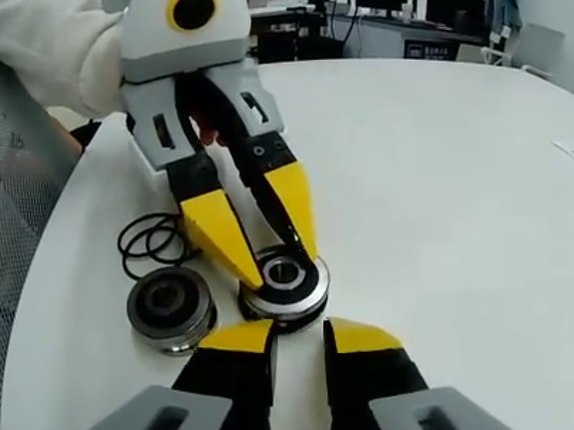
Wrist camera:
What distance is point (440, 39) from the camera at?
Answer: Approximately 169.5 centimetres.
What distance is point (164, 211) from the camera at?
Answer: Approximately 20.2 centimetres.
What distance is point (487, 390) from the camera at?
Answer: Approximately 9.5 centimetres.
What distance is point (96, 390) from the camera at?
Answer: Approximately 10.1 centimetres.
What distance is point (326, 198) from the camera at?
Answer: Approximately 20.9 centimetres.
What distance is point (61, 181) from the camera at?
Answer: Approximately 25.3 centimetres.
